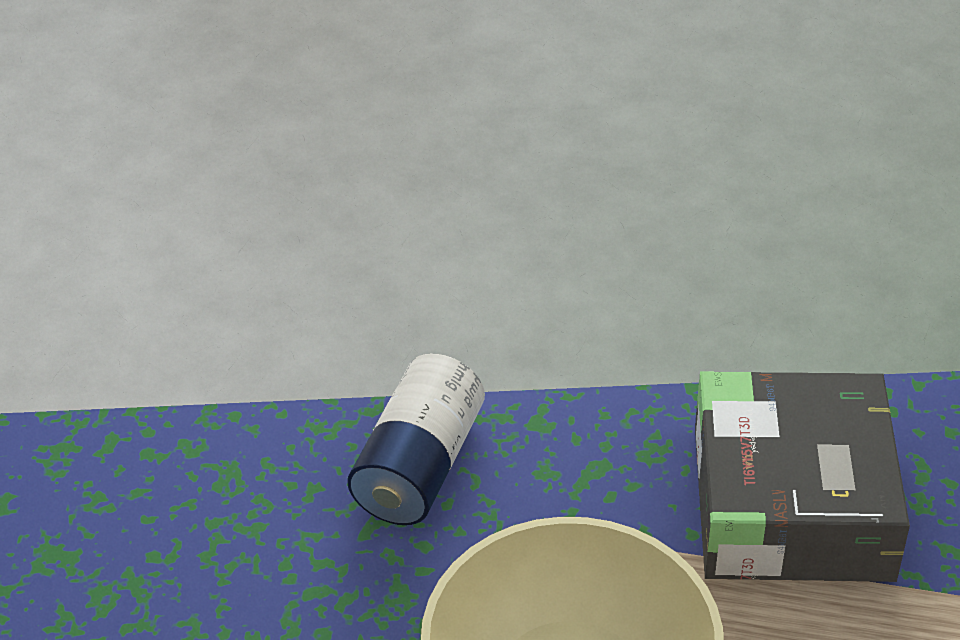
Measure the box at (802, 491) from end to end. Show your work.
True size ≈ 8.0 cm
Opposite edges: (802, 373), (802, 579)
Size in the image = 579 − 373 = 206 px
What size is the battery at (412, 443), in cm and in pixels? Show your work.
True size ≈ 6.9 cm
Opposite edges: (376, 517), (455, 359)
Size in the image = √((455 − 376)² + (517 − 359)²) = 177 px
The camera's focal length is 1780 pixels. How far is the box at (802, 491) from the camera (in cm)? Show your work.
Distance from the camera = focal length × true size / size in the image = 1780 × 8.0 / 206 = 69.1 cm
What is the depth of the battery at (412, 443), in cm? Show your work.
Distance from the camera = focal length × true size / size in the image = 1780 × 6.9 / 177 = 69.4 cm
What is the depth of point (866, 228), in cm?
201.9
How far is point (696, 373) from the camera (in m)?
1.863
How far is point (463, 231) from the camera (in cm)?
203.1
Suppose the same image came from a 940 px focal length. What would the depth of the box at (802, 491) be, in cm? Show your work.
Distance from the camera = focal length × true size / size in the image = 940 × 8.0 / 206 = 36.5 cm
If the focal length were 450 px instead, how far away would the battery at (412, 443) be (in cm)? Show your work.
Distance from the camera = focal length × true size / size in the image = 450 × 6.9 / 177 = 17.5 cm
